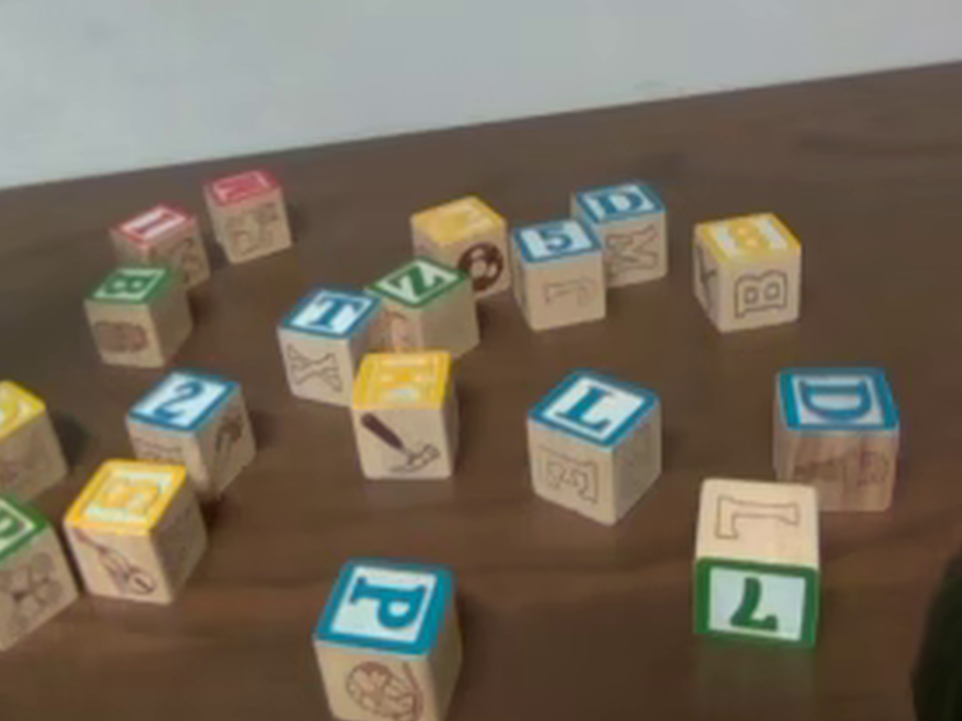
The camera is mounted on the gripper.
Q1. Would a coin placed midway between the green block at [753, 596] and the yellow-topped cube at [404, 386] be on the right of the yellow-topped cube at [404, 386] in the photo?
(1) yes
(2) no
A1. (1)

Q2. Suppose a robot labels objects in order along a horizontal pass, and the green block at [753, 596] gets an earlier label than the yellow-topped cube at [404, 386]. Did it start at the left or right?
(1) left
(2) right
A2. (2)

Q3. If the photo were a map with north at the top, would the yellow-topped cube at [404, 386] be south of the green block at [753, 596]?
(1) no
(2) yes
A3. (1)

